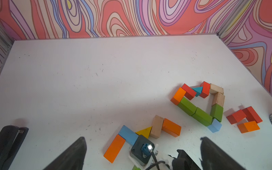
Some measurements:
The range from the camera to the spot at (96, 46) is 54.5 cm.
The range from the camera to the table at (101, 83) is 45.1 cm.
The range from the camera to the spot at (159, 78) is 50.2 cm.
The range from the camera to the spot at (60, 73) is 45.0 cm.
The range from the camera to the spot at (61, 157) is 7.6 cm.
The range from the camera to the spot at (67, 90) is 42.1 cm.
